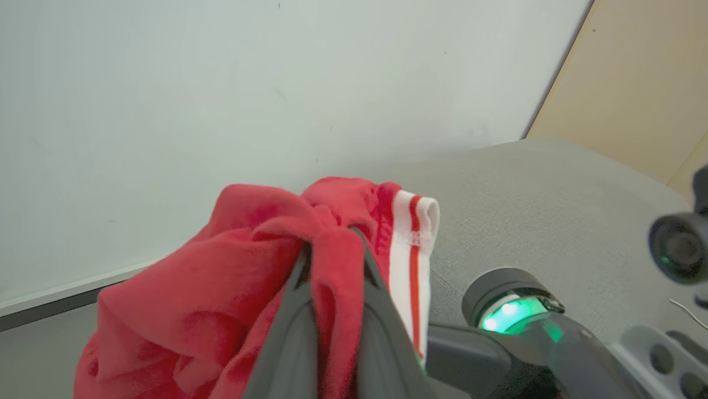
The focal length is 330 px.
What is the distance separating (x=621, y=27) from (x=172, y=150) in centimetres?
162.6

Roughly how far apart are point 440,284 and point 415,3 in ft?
2.270

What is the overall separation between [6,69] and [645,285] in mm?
990

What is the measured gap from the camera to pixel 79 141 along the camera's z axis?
509 millimetres

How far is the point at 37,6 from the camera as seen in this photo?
1.317 ft

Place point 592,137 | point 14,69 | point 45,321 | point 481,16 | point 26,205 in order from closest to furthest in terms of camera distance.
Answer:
point 14,69 < point 26,205 < point 45,321 < point 481,16 < point 592,137

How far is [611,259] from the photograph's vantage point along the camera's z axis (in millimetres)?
570

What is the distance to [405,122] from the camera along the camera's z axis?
3.426 feet

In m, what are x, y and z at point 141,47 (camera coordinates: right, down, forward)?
(-0.340, -0.244, 0.506)

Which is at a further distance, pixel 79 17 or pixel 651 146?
pixel 651 146

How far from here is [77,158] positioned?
1.698 feet

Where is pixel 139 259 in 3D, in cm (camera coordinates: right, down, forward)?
(-46.6, 13.1, 68.1)

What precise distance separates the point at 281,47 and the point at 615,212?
30.07 inches

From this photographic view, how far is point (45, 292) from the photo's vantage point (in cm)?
58.1

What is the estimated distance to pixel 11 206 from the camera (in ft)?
1.585

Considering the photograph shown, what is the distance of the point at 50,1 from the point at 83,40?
0.058 m

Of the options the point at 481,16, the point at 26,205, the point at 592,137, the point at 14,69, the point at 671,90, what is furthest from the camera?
the point at 592,137

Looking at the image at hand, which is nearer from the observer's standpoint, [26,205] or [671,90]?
[26,205]

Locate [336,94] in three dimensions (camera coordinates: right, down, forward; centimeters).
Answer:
(-4.2, -25.5, 81.5)

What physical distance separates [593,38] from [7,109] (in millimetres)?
1817

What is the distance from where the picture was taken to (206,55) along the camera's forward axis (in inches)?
22.78

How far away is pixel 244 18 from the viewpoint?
0.590 m

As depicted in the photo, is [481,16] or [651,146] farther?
[651,146]
